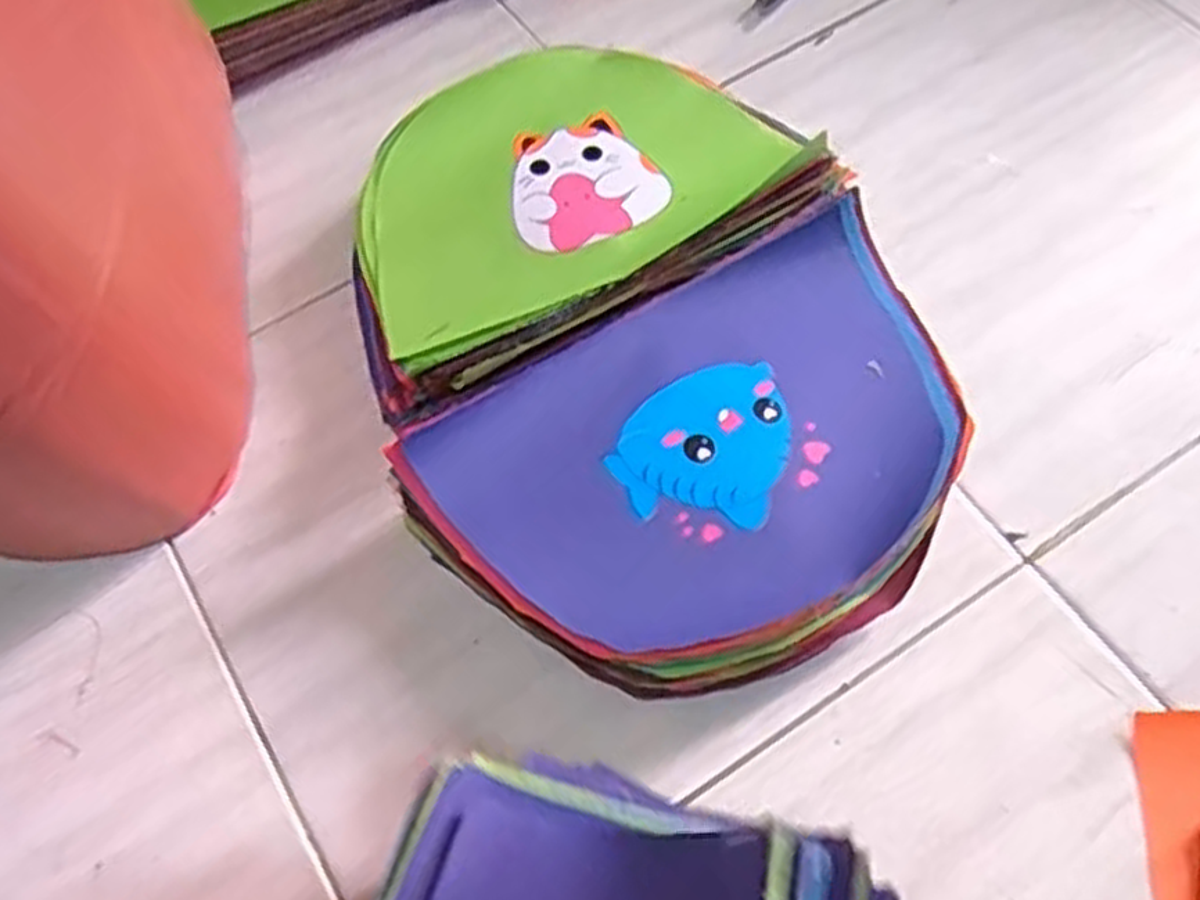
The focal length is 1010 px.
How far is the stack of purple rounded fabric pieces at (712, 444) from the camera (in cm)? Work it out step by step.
Edge pixels: (435, 559), (908, 300)
Actual span ~ 30.1 cm
Span in the image = sqrt((908 - 435)**2 + (559 - 300)**2) = 539 px
Depth = focal length * actual span / span in the image = 1010 * 30.1 / 539 = 56.4 cm
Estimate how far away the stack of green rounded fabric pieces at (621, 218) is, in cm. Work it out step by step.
Edge pixels: (371, 380), (826, 136)
Actual span ~ 33.4 cm
Span in the image = sqrt((826 - 371)**2 + (380 - 136)**2) = 516 px
Depth = focal length * actual span / span in the image = 1010 * 33.4 / 516 = 65.4 cm
